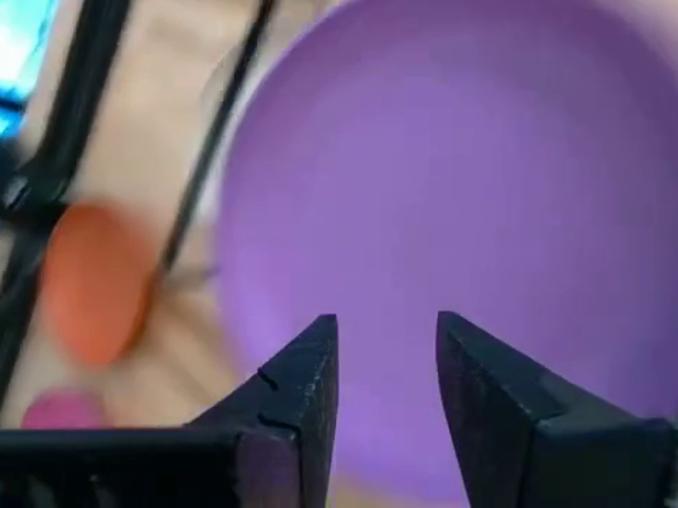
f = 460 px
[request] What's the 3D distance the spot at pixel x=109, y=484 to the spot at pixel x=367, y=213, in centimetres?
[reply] 18.1 cm
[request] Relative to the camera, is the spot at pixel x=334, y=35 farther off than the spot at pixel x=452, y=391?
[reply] yes
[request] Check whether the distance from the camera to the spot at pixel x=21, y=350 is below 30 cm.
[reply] no
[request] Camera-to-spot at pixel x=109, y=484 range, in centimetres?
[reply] 3.6 cm
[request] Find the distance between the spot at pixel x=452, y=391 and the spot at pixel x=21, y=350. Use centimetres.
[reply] 76.2 cm
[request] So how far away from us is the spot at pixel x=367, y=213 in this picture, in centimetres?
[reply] 21.0 cm
